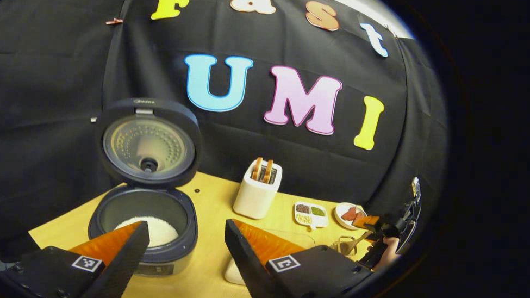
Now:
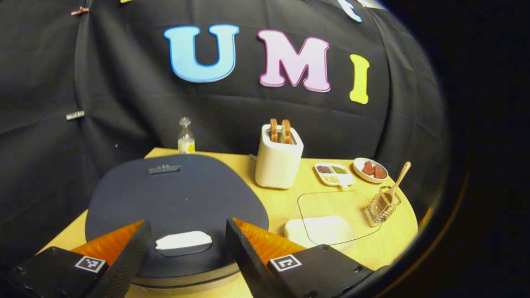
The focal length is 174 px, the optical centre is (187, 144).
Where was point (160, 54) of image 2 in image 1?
[179, 77]
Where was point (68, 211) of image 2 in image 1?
[77, 197]
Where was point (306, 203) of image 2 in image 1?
hidden
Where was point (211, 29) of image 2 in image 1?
[227, 60]
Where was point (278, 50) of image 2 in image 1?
[287, 88]
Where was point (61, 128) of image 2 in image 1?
[85, 128]
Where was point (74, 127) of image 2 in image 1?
[97, 130]
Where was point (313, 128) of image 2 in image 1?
[308, 168]
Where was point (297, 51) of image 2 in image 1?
[307, 90]
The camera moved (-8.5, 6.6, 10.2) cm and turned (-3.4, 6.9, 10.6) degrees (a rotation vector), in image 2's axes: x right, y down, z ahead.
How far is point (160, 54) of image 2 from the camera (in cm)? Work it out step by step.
Match in image 1: (179, 77)
Lens distortion: too large to triangulate
Estimated depth ~ 69.4 cm
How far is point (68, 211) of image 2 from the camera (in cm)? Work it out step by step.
Match in image 1: (77, 197)
Lens distortion: too large to triangulate
Estimated depth ~ 69.7 cm
